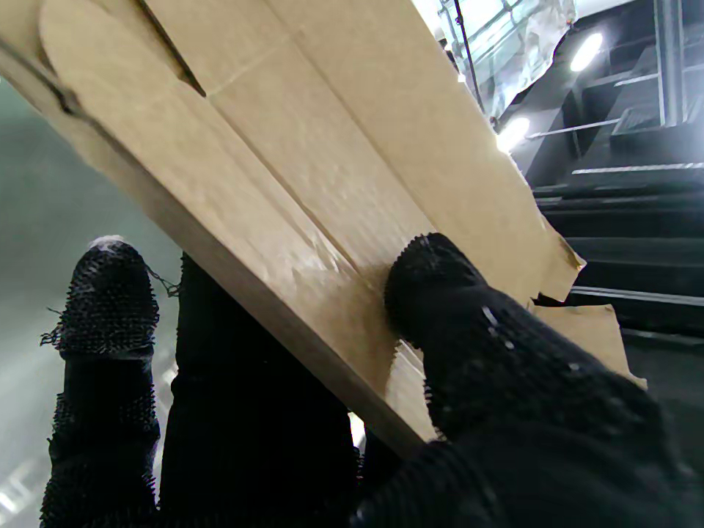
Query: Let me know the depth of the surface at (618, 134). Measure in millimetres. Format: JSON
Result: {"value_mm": 3797}
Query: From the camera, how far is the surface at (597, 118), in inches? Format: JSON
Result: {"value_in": 166.9}
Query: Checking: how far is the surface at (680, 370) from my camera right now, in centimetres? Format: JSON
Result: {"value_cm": 234.8}
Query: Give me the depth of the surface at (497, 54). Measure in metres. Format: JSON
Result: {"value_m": 2.240}
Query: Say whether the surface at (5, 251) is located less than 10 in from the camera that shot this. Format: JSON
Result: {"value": false}
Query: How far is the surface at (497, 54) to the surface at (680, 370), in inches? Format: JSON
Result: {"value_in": 76.3}
